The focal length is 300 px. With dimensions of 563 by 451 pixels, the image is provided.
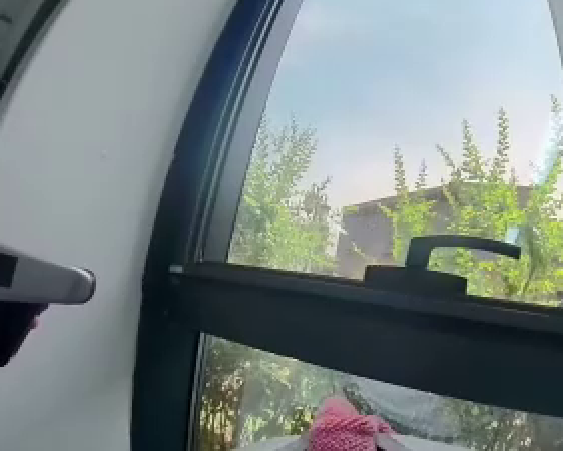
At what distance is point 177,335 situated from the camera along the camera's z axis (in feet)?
1.586

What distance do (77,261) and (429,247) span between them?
0.430 metres

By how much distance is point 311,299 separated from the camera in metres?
0.327

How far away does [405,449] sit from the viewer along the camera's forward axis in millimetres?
65

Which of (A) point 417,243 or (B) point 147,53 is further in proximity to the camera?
(B) point 147,53

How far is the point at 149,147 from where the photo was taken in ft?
1.482

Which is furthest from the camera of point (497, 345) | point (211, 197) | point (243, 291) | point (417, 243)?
point (211, 197)

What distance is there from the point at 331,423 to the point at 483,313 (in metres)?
0.219

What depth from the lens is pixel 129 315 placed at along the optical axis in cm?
41.9

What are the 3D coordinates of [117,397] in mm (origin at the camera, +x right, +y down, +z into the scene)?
(-255, 238, 387)

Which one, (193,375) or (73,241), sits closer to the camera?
(73,241)

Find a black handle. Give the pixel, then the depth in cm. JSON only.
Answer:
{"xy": [421, 253], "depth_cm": 31.4}

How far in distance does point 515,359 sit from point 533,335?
2.8 cm

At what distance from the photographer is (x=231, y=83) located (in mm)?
528

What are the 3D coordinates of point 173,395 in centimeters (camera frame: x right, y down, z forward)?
(-19.7, 27.9, 46.3)

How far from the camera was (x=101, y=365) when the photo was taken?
0.377m

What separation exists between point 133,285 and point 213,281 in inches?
4.81

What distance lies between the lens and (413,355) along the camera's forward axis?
9.85 inches
